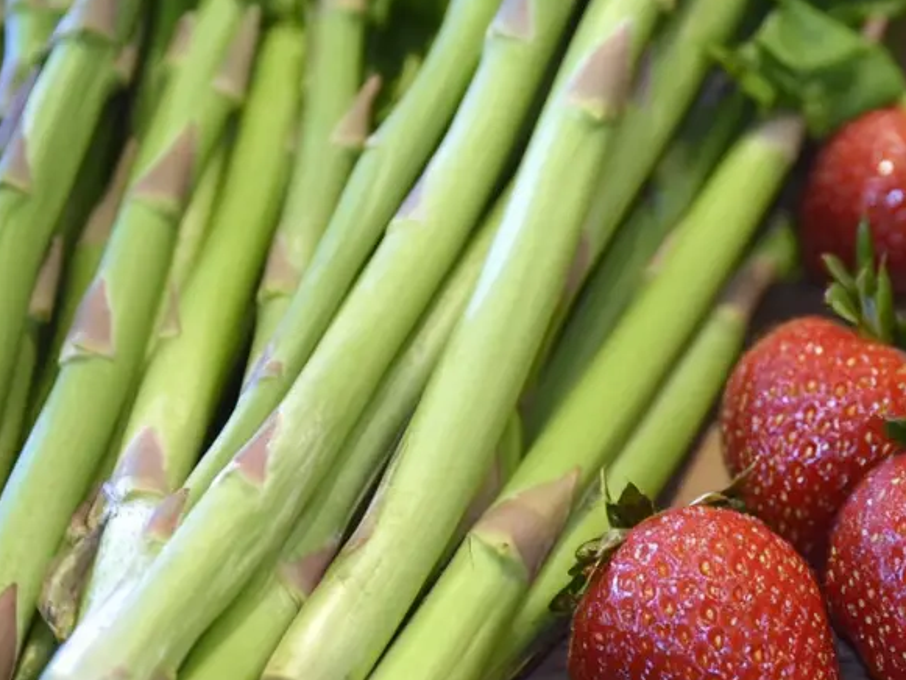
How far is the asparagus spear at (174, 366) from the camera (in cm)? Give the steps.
Opposite edges: (297, 25), (63, 639)
Physical size ≈ 9.2 cm
Size in the image = √((297 − 63)² + (639 − 25)²) = 657 px
Focal length ≈ 4240 px
Depth = focal length × physical size / size in the image = 4240 × 9.2 / 657 = 59.4 cm
